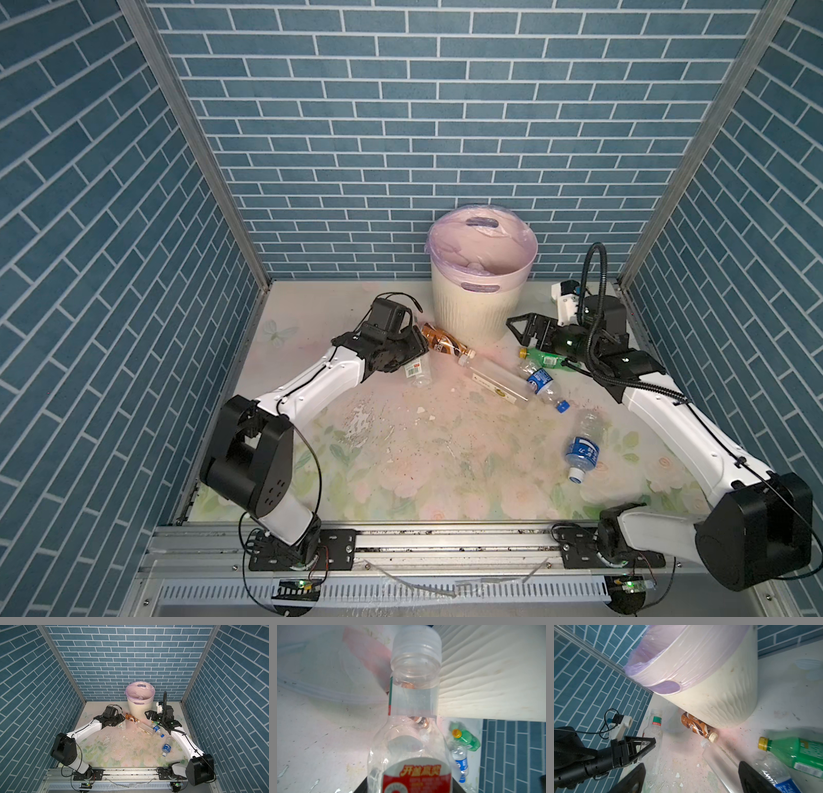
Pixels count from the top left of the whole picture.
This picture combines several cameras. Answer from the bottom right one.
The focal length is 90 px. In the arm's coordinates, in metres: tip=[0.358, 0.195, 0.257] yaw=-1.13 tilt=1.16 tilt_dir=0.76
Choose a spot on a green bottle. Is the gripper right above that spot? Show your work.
Green bottle: pixel (794, 751)
Spot straight below the gripper: (742, 774)
Offset right in the image ≈ 0.116 m
Offset up in the image ≈ 0.032 m
Image right, in the arm's axes = (cos(yaw), sin(yaw)) = (cos(-1.13), sin(-1.13)) = (0.427, -0.904)
Image up, in the arm's axes = (-sin(yaw), cos(yaw)) = (0.904, 0.427)
Move = offset right · image right + offset up · image up = 0.116 · (0.427, -0.904) + 0.032 · (0.904, 0.427) = (0.078, -0.091) m
Goal = tip + move = (0.358, 0.195) + (0.078, -0.091) = (0.436, 0.104) m
Distance to move = √(0.078² + (-0.091)²) = 0.120 m
Lined up (within 0.02 m)? 0.120 ≥ 0.02, so no
